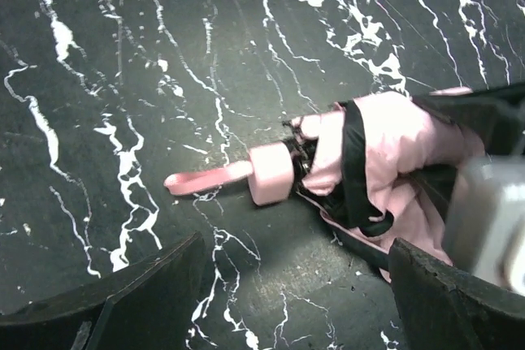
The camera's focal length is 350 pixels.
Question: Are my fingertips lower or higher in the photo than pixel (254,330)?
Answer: higher

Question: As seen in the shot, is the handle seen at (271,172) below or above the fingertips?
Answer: above

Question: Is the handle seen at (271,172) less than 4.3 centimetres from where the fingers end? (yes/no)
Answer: no

